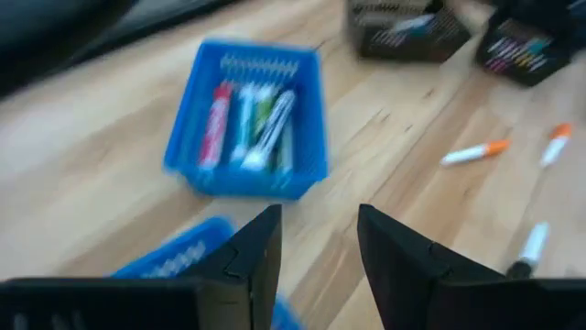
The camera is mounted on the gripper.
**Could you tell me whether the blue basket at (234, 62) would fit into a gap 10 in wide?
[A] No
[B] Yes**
[B] Yes

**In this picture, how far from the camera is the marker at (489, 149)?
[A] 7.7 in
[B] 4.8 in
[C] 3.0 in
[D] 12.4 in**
[D] 12.4 in

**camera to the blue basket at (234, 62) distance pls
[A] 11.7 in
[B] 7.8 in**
[A] 11.7 in

